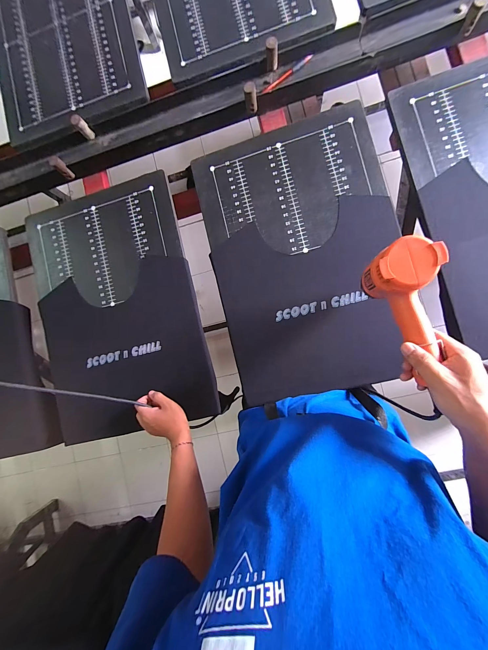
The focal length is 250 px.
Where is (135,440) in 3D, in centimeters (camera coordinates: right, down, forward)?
(-73.2, 78.5, 171.2)

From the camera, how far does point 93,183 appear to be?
0.671 meters

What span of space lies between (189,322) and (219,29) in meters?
0.720

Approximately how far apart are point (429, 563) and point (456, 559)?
0.069ft

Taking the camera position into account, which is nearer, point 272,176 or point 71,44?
point 272,176

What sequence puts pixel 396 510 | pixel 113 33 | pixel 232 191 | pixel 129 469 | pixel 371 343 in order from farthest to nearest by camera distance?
1. pixel 129 469
2. pixel 113 33
3. pixel 232 191
4. pixel 371 343
5. pixel 396 510

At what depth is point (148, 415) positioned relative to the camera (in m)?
0.543

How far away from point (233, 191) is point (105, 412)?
0.628 meters

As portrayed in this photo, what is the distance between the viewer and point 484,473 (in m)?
0.281

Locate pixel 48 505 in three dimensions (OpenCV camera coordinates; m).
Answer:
(-1.322, 1.218, 1.708)

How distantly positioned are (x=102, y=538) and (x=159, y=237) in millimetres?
1455

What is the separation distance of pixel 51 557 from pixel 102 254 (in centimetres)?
139.8

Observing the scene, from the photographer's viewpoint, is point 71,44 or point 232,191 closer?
point 232,191

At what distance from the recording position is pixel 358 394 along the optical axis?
514 mm

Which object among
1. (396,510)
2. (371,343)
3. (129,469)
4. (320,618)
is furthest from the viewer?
(129,469)

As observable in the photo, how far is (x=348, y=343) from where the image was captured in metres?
0.547

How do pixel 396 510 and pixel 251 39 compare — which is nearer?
pixel 396 510

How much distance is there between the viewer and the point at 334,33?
571mm

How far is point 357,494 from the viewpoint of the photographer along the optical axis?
0.274m

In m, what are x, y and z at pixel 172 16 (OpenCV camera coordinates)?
(-0.181, -0.774, 0.634)

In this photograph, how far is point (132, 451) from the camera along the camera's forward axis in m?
1.720

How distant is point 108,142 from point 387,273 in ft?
2.428

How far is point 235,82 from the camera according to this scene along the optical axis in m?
0.599
